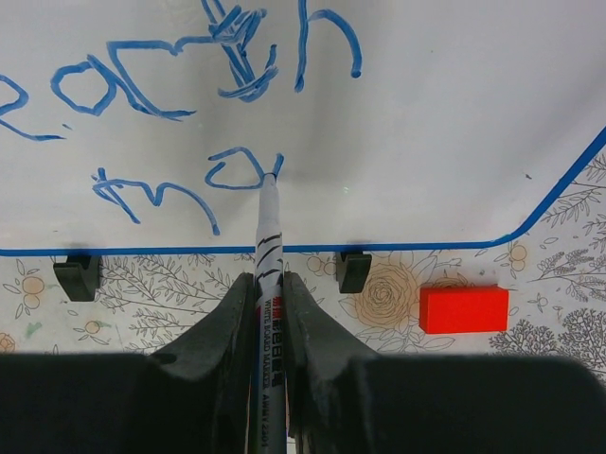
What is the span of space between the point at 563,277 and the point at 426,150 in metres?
0.165

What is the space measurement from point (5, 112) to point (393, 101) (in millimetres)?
142

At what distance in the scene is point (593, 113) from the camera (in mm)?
162

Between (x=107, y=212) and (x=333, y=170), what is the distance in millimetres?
109

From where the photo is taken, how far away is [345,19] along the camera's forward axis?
12.5 centimetres

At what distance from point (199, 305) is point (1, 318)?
0.119 metres

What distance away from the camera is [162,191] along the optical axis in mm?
181

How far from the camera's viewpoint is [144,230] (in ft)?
0.665

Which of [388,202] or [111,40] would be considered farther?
[388,202]

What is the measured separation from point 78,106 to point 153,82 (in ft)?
0.101

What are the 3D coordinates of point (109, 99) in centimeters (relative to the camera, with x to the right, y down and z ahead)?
(-6.9, -4.5, 14.0)

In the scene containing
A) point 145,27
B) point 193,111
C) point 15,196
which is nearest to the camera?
point 145,27

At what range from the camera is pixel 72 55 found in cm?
12.6

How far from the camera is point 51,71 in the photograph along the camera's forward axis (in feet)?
0.425

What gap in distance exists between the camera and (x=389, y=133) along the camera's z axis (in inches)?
6.42

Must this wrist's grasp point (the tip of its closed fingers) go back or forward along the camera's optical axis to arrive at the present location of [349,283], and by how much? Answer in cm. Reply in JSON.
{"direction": "forward", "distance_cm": 8.1}

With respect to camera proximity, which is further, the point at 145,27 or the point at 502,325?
the point at 502,325

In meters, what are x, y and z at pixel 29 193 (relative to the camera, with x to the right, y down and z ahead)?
(-0.123, -0.015, 0.174)

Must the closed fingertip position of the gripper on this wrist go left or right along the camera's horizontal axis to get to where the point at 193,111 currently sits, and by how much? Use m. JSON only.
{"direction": "left", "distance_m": 0.028}

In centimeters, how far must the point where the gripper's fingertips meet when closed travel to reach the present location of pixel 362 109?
7.2

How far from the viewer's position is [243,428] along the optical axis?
0.094 meters

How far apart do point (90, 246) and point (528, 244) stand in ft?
0.856

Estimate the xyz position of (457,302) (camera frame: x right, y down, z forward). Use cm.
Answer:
(9.2, 4.5, 25.0)

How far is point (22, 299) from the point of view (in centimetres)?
23.0

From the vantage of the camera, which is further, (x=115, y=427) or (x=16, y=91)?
(x=16, y=91)

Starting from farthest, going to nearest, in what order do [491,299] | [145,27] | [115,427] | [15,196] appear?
[491,299] > [15,196] > [145,27] > [115,427]

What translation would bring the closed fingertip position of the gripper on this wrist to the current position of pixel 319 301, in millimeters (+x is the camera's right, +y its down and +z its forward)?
(22, 26, 105)
